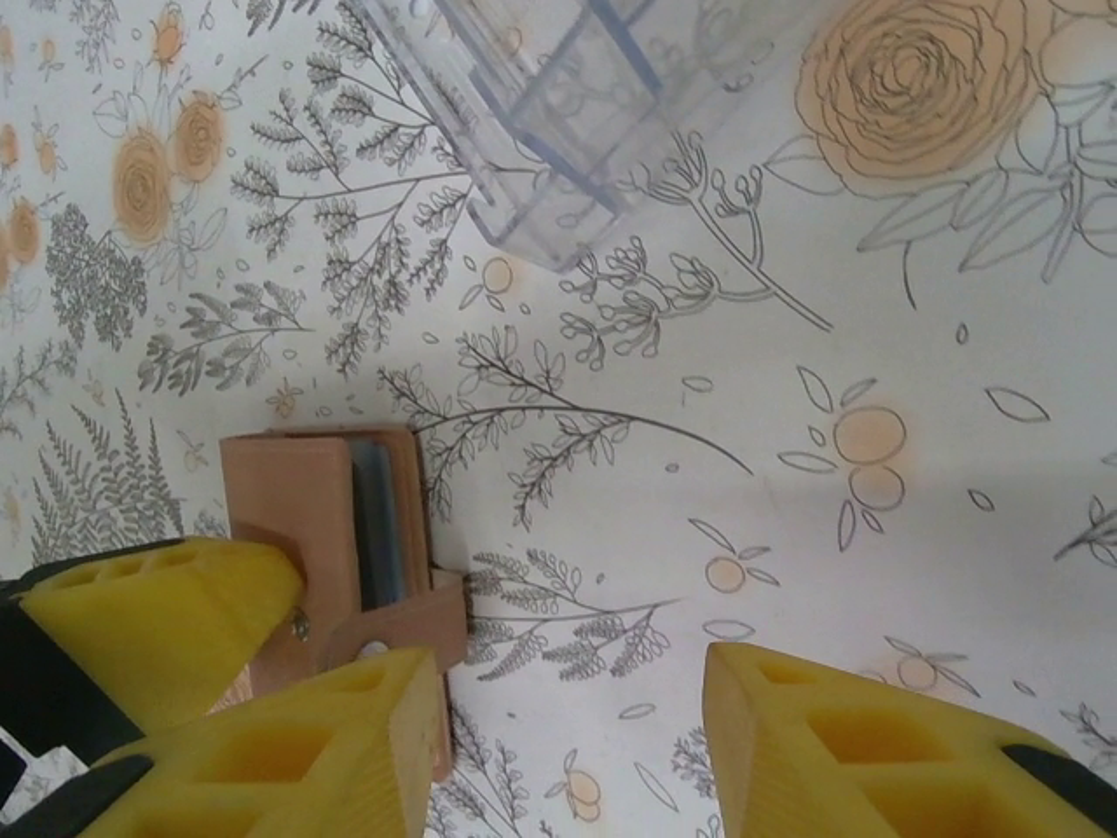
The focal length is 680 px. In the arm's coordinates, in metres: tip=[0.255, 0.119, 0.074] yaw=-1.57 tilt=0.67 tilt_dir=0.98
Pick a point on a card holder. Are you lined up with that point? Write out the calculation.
Card holder: pixel (288, 480)
Where the gripper would land if lowered vertically: (731, 560)
Offset right in the picture ~ -0.115 m
Offset up in the picture ~ 0.012 m
Picture right, in the arm's axes = (cos(yaw), sin(yaw)) = (cos(-1.57), sin(-1.57)) = (0.001, -1.000)
Picture up, in the arm's axes = (-sin(yaw), cos(yaw)) = (1.000, 0.001)
Move = offset right * picture right + offset up * picture up = -0.115 * (0.001, -1.000) + 0.012 * (1.000, 0.001) = (0.012, 0.115) m
Target = tip + move = (0.255, 0.119) + (0.012, 0.115) = (0.267, 0.234) m
Length of the move = sqrt(0.012**2 + 0.115**2) = 0.116 m
Lined up (within 0.02 m)? 0.116 >= 0.02, so no
